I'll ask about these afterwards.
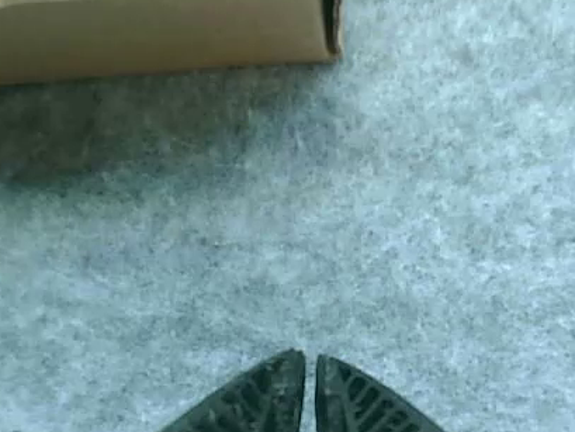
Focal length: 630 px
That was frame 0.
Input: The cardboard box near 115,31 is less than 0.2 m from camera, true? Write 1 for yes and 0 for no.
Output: 1
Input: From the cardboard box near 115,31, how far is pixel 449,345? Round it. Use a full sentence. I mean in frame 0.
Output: Measured point to point, the cardboard box near 115,31 and pixel 449,345 are 0.09 m apart.
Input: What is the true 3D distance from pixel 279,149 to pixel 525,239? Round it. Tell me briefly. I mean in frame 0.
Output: The distance from pixel 279,149 to pixel 525,239 is 0.06 m.
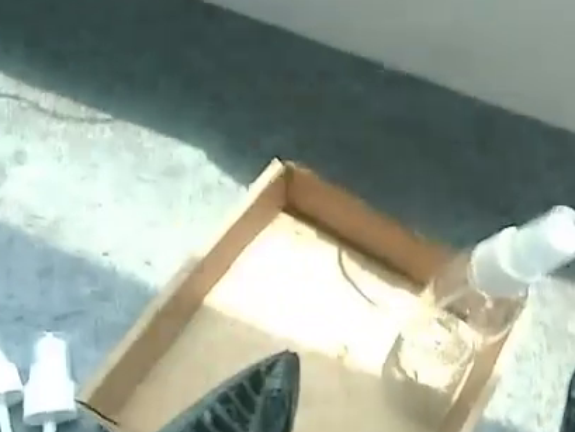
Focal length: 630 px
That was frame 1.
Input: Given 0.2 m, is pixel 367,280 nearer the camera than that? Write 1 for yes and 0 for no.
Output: 0
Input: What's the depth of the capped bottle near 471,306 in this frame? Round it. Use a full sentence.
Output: Seen from the camera, the capped bottle near 471,306 lies at a depth of 0.25 m.
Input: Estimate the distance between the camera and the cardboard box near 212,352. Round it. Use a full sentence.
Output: Measured from the camera, the cardboard box near 212,352 is 0.33 m away.
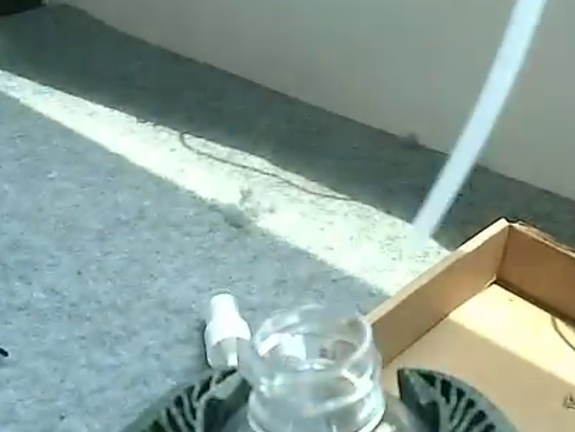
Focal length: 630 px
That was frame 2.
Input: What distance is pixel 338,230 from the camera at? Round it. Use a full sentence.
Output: In this image, the depth of pixel 338,230 is roughly 0.41 m.
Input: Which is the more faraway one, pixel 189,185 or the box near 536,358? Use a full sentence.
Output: Of pixel 189,185 and the box near 536,358, the one farther from the camera is pixel 189,185.
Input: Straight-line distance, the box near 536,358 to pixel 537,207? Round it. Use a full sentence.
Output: In the real scene, the box near 536,358 and pixel 537,207 are separated by 0.15 m, point to point.
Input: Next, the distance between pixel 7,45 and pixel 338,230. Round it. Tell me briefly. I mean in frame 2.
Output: The estimated distance from pixel 338,230 to pixel 7,45 is 0.41 m.
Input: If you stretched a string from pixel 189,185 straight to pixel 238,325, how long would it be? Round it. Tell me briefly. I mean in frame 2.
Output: Pixel 189,185 and pixel 238,325 are 0.16 m apart.
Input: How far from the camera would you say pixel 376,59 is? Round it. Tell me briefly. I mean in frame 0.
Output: The depth at pixel 376,59 is 0.15 m.
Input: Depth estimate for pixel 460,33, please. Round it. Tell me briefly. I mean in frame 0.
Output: The range from the camera to pixel 460,33 is 0.14 m.
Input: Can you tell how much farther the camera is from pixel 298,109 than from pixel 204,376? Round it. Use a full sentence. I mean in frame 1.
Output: The additional distance from the camera to pixel 298,109, beyond pixel 204,376, is 0.08 m.
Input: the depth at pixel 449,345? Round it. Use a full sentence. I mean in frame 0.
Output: The estimated depth of pixel 449,345 from the camera is 0.13 m.
